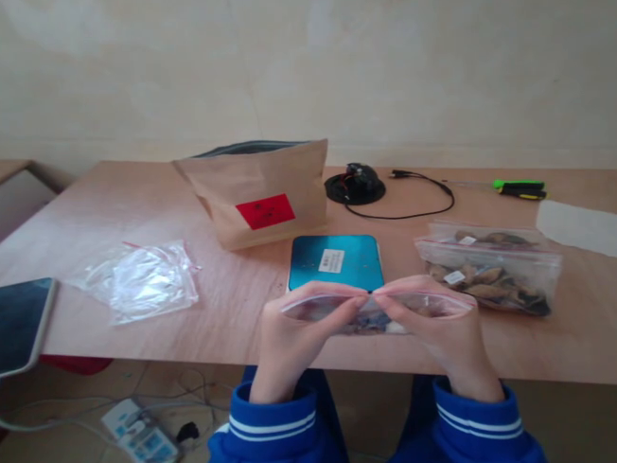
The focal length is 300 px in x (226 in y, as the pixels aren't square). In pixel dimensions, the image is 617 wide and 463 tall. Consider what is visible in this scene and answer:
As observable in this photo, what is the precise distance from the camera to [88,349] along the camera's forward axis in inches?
15.48

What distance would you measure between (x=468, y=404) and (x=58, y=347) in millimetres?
460

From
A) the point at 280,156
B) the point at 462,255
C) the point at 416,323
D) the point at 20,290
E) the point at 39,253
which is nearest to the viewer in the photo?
the point at 416,323

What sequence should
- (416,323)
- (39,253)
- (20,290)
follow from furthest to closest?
1. (39,253)
2. (20,290)
3. (416,323)

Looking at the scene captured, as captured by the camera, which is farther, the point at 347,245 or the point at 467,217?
the point at 467,217

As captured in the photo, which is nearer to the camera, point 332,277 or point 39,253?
point 332,277

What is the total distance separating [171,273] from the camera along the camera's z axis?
1.528 ft

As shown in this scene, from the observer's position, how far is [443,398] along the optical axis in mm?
258

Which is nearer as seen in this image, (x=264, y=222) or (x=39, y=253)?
(x=264, y=222)

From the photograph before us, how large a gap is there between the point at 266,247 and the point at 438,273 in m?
0.268

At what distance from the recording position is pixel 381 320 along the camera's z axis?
0.918 ft

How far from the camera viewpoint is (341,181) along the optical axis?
1.976 ft

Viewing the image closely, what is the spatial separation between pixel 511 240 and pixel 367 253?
204 mm

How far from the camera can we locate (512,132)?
0.553 metres

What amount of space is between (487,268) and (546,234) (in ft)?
0.658

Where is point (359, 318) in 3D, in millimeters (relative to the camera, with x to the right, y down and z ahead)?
(50, 111, 288)

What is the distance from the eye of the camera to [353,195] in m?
0.575

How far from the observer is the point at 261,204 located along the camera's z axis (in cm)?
40.0

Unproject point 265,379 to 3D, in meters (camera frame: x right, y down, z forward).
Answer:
(-0.033, 0.157, 0.245)

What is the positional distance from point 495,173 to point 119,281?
0.729 m

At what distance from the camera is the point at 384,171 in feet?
2.087

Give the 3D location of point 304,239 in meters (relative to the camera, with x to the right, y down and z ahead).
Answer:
(-0.005, 0.017, 0.468)

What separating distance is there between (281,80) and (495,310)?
0.579 meters
